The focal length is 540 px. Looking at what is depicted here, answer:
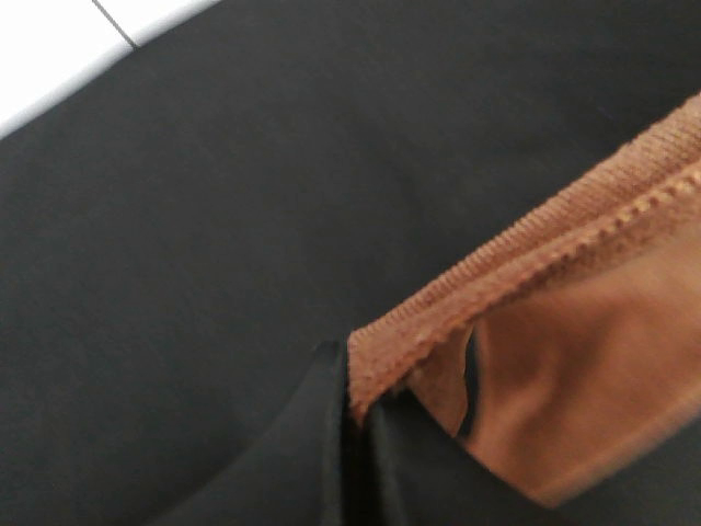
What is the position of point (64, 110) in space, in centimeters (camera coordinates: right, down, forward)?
(-30.1, -13.7, 57.9)

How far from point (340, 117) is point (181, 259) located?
0.590 feet

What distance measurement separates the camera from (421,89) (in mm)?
456

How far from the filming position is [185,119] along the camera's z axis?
51.6cm

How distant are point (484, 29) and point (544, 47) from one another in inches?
2.13

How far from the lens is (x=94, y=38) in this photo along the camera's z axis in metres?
0.616

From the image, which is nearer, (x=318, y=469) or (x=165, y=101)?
(x=318, y=469)

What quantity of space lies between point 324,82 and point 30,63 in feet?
1.123

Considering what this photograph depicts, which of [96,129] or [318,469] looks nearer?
[318,469]

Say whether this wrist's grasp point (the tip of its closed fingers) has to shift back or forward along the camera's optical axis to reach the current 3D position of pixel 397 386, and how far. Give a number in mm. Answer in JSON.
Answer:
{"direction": "back", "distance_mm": 27}

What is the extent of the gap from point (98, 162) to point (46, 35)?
0.580 feet

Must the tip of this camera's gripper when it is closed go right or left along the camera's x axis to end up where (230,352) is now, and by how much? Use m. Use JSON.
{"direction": "left", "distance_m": 0.086}

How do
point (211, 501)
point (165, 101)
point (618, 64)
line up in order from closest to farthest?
1. point (211, 501)
2. point (618, 64)
3. point (165, 101)

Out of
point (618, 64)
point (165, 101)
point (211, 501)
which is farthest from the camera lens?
point (165, 101)

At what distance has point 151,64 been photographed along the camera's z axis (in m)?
0.569

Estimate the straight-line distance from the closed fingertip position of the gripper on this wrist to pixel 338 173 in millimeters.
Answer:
335

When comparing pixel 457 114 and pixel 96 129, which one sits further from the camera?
pixel 96 129

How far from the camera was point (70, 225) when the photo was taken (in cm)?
50.2

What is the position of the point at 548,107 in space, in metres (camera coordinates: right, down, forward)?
(0.154, -0.101, 0.418)

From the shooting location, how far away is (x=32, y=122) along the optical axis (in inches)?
23.05

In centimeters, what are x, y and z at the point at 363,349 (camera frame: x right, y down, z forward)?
(0.3, 2.2, 11.0)

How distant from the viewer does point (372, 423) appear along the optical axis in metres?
0.084

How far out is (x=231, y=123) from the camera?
1.639ft

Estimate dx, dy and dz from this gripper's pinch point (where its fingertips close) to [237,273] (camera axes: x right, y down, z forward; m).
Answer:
(-0.087, -0.005, 0.303)

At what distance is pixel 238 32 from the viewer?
0.543 metres

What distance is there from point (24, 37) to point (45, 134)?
0.343 feet

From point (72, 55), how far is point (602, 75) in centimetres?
54.6
